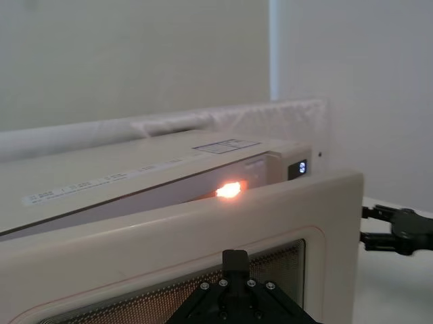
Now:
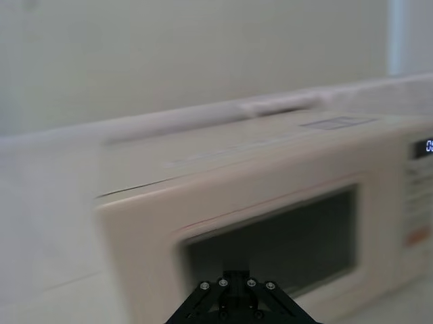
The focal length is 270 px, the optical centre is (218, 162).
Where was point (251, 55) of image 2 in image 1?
[143, 71]
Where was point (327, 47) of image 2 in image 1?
[218, 70]
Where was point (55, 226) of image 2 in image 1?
out of view
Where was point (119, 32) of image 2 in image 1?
out of view
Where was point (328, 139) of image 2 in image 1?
[219, 164]
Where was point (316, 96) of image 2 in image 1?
[208, 117]
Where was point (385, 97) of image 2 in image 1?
[267, 119]
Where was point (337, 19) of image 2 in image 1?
[225, 46]
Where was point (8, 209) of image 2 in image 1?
out of view
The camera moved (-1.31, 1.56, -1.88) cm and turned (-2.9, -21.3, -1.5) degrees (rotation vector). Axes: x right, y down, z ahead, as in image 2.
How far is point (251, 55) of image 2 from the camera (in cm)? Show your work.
Same point in image 1: (143, 71)
Lens distortion: small
With the camera's turn undone = (143, 71) rotated by (2.9, 21.3, 1.5) degrees = (247, 58)
Parallax in x = 247 - 251 = -4 px, too small to triangulate
Depth by eye ≈ 67.8 cm
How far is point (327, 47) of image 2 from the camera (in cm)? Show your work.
Same point in image 1: (218, 70)
Lens distortion: small
With the camera's turn undone = (218, 70) rotated by (2.9, 21.3, 1.5) degrees = (327, 48)
Parallax in y = 48 - 47 = 1 px, too small to triangulate
Depth by eye ≈ 77.6 cm
